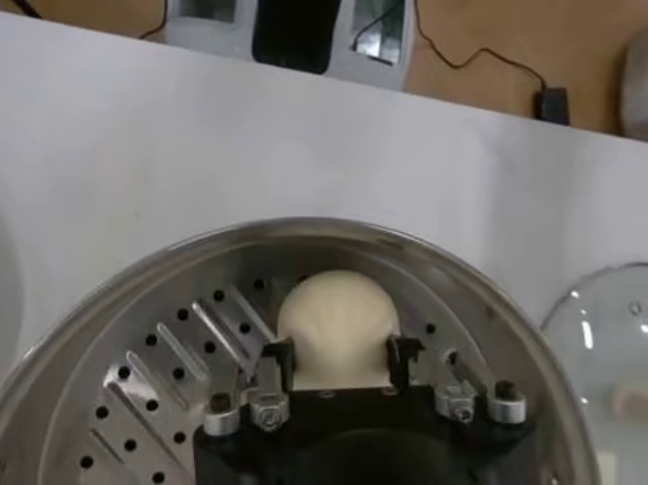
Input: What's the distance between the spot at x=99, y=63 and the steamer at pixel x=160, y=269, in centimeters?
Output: 28.6 centimeters.
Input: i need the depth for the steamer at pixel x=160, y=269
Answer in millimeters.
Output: 193 millimeters.
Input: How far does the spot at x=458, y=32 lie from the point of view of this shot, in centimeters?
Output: 127.4 centimeters.
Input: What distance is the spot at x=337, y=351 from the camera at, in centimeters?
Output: 21.8 centimeters.
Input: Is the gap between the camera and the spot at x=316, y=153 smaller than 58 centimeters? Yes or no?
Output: Yes.
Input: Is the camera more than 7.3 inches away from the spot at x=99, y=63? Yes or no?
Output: Yes.
